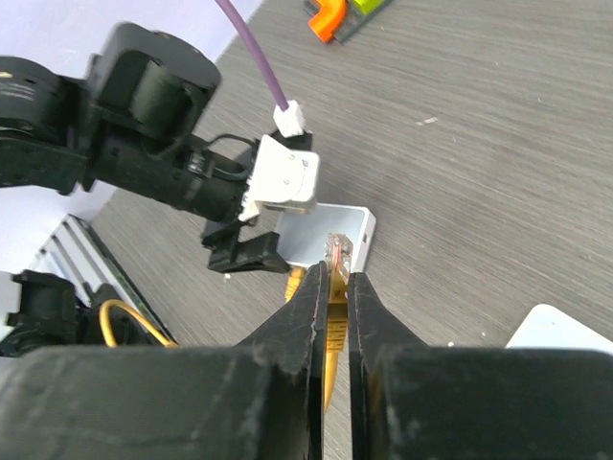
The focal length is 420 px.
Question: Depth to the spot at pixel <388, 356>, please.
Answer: 3.3 centimeters.

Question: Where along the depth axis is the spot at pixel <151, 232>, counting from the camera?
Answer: The depth is 62.4 centimeters.

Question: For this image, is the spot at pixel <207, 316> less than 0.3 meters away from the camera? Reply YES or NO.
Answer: NO

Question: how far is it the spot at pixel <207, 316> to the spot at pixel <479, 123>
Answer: They're about 37.4 centimeters apart.

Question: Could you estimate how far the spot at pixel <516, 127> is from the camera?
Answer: 38.6 centimeters or so.

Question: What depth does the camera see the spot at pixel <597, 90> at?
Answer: 35.8 centimeters or so.

